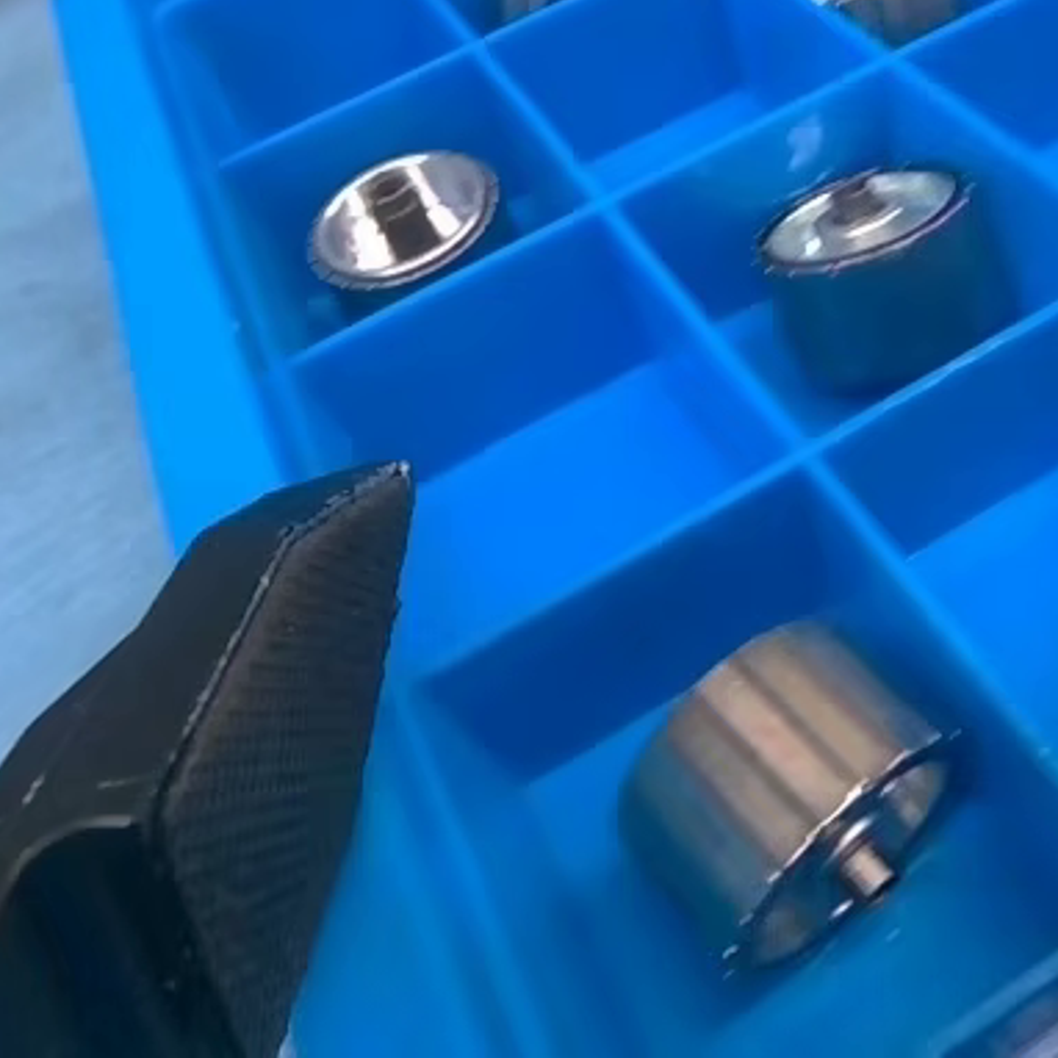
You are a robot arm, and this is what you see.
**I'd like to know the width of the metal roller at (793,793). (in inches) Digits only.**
1.2

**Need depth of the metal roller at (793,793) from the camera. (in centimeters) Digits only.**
11.0

